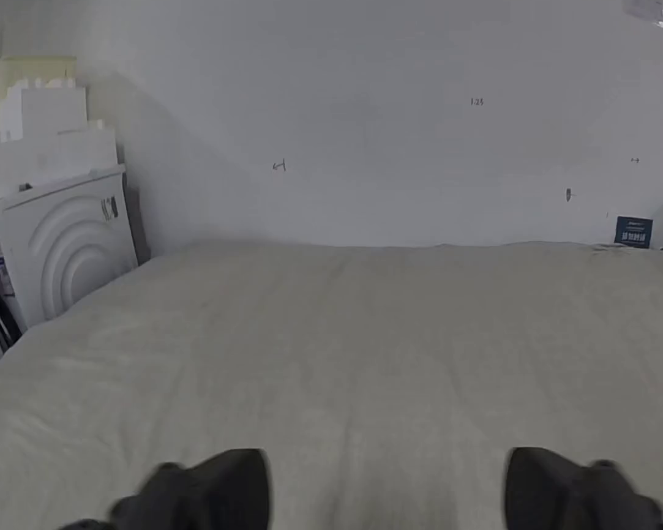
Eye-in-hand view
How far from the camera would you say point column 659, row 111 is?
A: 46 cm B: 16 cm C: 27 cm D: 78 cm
D
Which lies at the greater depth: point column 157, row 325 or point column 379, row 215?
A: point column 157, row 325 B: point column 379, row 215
B
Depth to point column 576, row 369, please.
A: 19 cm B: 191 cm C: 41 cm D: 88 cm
C
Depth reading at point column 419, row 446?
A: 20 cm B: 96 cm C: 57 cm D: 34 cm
D
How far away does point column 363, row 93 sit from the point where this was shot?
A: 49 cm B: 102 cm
B
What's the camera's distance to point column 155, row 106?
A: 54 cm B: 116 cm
B
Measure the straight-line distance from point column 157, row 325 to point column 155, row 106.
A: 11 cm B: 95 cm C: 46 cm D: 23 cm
B
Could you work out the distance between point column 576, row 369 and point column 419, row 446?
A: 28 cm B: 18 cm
A
